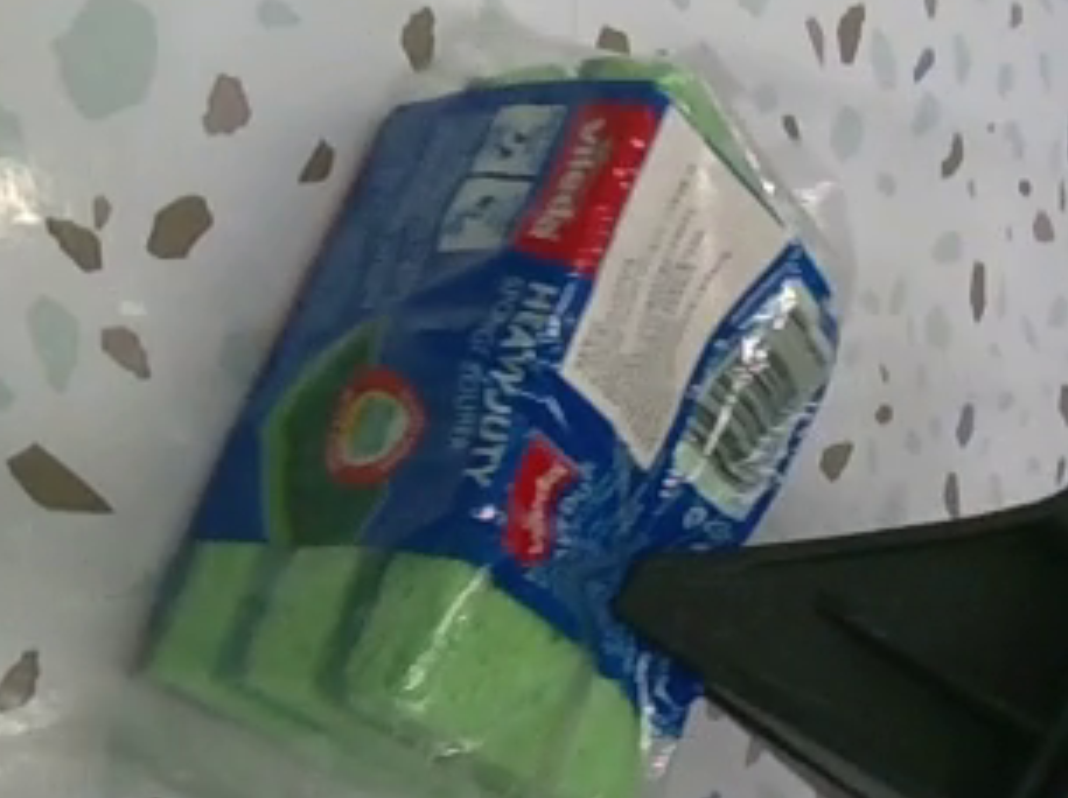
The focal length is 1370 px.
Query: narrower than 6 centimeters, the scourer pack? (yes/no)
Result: no
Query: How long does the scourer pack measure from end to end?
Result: Estimated 12.9 centimeters.
